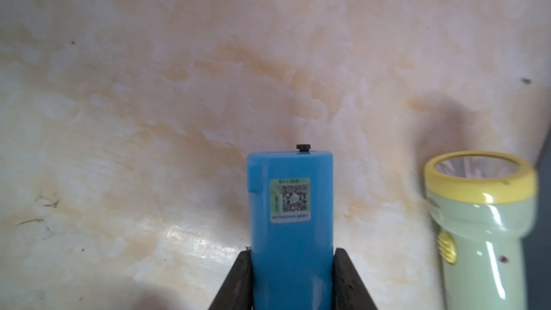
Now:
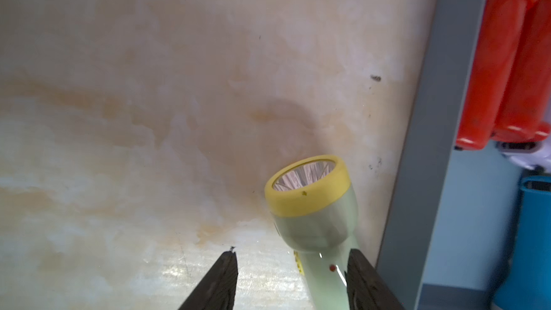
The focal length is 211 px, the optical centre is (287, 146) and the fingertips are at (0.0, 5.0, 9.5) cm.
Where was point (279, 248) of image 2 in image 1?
[413, 234]
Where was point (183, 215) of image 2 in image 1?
[339, 189]
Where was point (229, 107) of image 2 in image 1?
[392, 93]
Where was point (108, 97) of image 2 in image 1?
[296, 70]
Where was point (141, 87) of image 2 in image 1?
[324, 64]
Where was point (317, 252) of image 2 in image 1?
[487, 242]
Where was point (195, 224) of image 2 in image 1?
[348, 198]
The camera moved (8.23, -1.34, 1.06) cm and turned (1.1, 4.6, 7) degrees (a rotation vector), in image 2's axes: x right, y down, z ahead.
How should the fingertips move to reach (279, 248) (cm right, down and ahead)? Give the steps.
Same point in image 1: (413, 234)
Lens distortion: small
Without the rotation = (413, 234) rotated by (-1.1, -4.6, -7) degrees = (401, 220)
Shift in x = 401 - 279 = 122 px
Pixels from centre = 401 - 287 = 114 px
Depth = (focal length · move right - pixels from centre · move ahead) / shift = (211 · 8.23 - 114 · 1.06) / 122 = (1736.53 - 120.84) / 122 = 1615.69 / 122 = 13.2 cm
Right of the camera ≈ -0.5 cm
Down from the camera ≈ 6.1 cm
From the fingertips = (right, down, depth) - fingertips = (-0.5, 6.1, 13.2) - (0.0, 5.0, 9.5) = (-0.5, 1.1, 3.7) cm
Between the fingers? no
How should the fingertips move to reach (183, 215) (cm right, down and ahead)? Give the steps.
Same point in image 1: (339, 189)
Lens distortion: small
Without the rotation = (339, 189) rotated by (-1.1, -4.6, -7) degrees = (327, 187)
Shift in x = 327 - 183 = 144 px
Pixels from centre = 327 - 287 = 40 px
Depth = (focal length · move right - pixels from centre · move ahead) / shift = (211 · 8.23 - 40 · 1.06) / 144 = (1736.53 - 42.4) / 144 = 1694.13 / 144 = 11.8 cm
Right of the camera ≈ -5.9 cm
Down from the camera ≈ 3.7 cm
From the fingertips = (right, down, depth) - fingertips = (-5.9, 3.7, 11.8) - (0.0, 5.0, 9.5) = (-5.9, -1.3, 2.3) cm
Between the fingers? no
